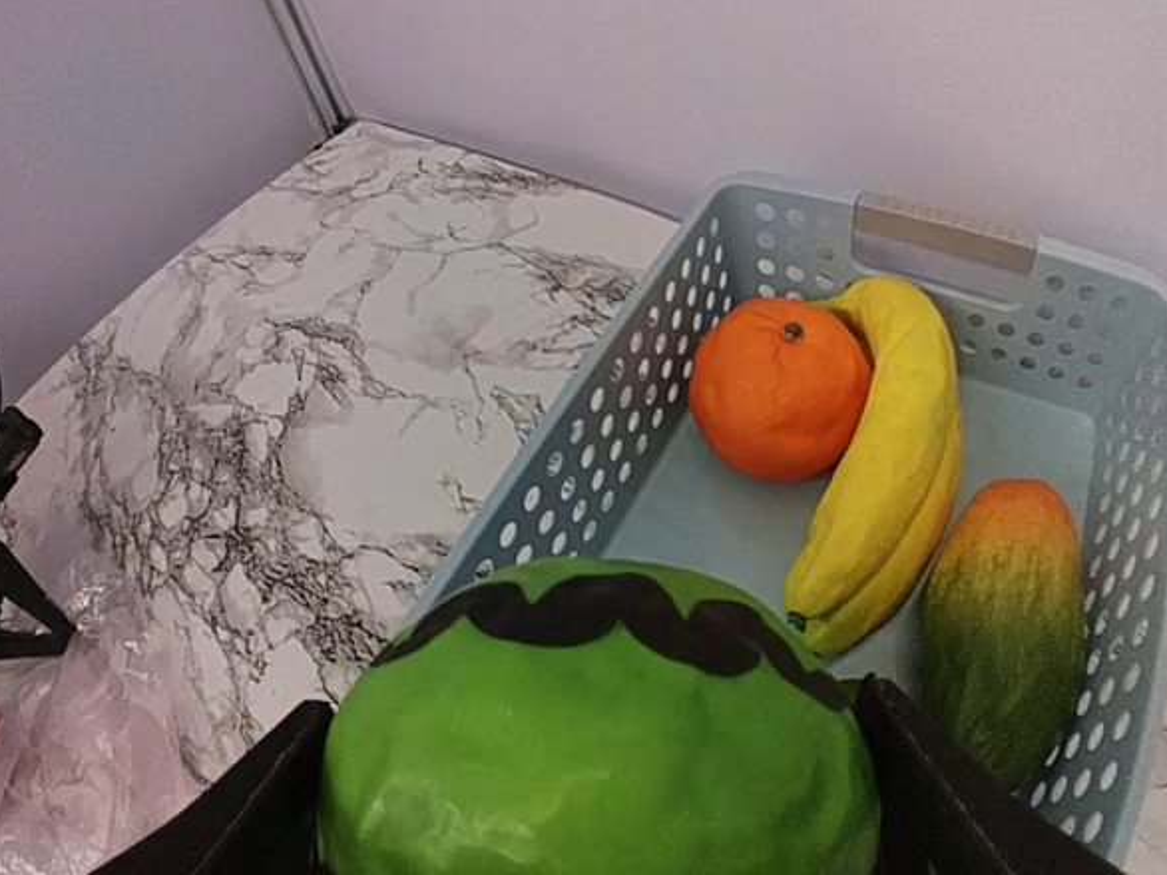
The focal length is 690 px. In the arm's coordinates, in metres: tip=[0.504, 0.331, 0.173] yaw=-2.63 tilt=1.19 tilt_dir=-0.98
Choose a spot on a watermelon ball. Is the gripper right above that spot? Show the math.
Watermelon ball: pixel (594, 746)
Going straight down, the gripper lands at: (585, 739)
Error right in the image ≈ 0.009 m
Error up in the image ≈ -0.009 m
Image right, in the arm's axes = (cos(yaw), sin(yaw)) = (cos(-2.63), sin(-2.63)) = (-0.872, -0.490)
Image up, in the arm's axes = (-sin(yaw), cos(yaw)) = (0.490, -0.872)
Move = error right × image right + error up × image up = 0.009 × (-0.872, -0.490) + (-0.009) × (0.490, -0.872) = (-0.012, 0.003) m
Goal = tip + move = (0.504, 0.331) + (-0.012, 0.003) = (0.492, 0.334) m
Distance to move = √((-0.012)² + 0.003²) = 0.012 m
Lined up (within 0.02 m)? 0.012 < 0.02, so yes
